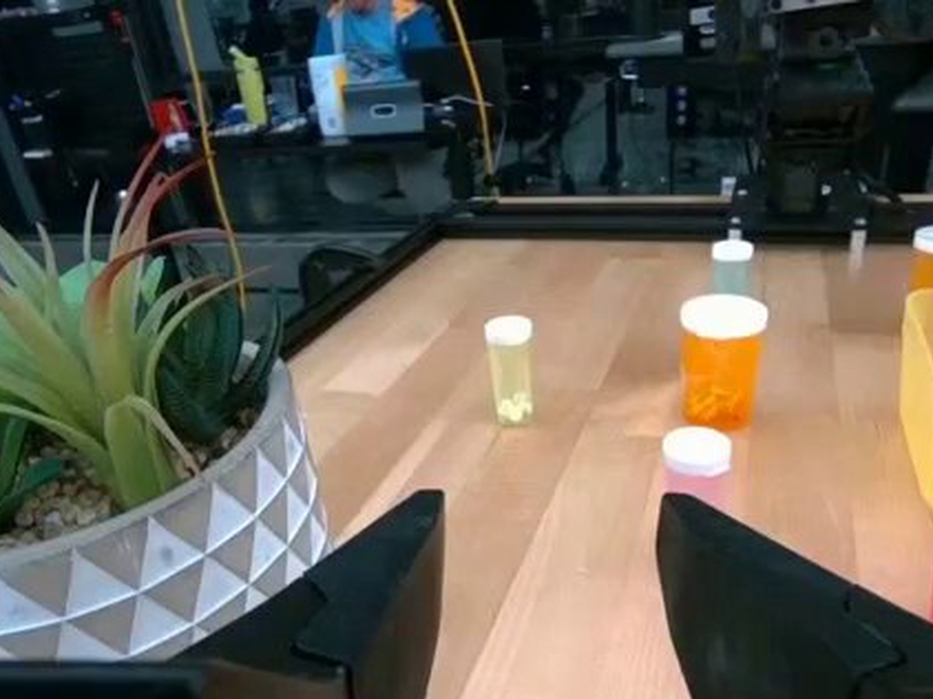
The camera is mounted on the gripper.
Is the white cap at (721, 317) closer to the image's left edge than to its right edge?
no
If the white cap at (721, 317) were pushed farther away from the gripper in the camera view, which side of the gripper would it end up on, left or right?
right
